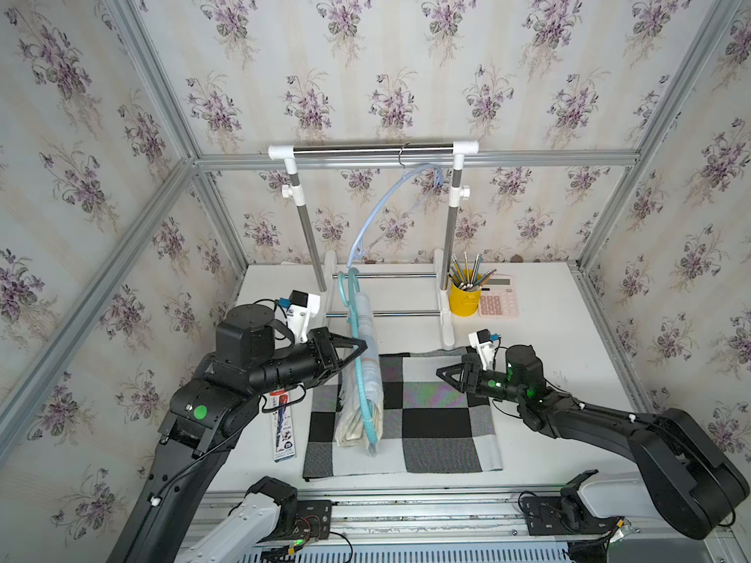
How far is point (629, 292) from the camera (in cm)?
106.6
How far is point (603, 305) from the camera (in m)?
1.18
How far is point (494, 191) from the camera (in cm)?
108.1
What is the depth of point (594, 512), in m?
0.62
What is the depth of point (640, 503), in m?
0.52
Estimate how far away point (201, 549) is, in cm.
50.1
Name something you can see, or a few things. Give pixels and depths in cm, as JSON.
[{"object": "pencils in cup", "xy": [465, 278], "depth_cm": 106.5}, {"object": "yellow pencil cup", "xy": [462, 303], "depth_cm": 103.7}]
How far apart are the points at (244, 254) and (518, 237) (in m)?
0.93
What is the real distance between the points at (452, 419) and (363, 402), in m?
0.39
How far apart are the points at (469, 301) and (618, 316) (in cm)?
48.5
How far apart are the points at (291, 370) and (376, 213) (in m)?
0.40
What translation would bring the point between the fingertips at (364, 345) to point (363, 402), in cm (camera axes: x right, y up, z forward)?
0.1, -8.6, -3.1
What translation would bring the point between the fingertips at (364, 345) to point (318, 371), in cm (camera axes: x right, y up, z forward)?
-5.9, -2.5, -8.2
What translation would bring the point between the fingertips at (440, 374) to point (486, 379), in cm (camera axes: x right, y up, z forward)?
8.7, 0.4, -7.6
